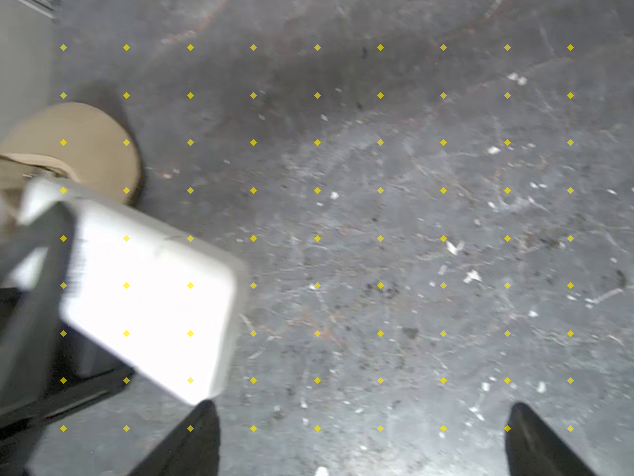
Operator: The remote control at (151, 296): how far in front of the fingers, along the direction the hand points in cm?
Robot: 5.7
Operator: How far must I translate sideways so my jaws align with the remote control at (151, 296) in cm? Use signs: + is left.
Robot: 8.2
